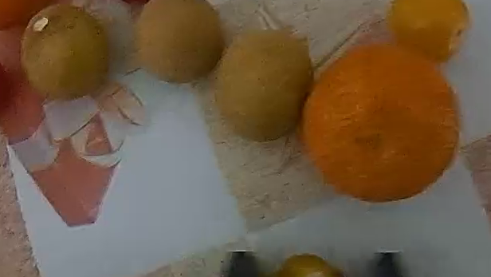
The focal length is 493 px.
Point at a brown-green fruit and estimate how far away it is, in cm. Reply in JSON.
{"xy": [264, 85], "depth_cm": 11.5}
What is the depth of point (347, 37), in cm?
14.0
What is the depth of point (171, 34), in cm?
11.9
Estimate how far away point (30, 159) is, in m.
0.132
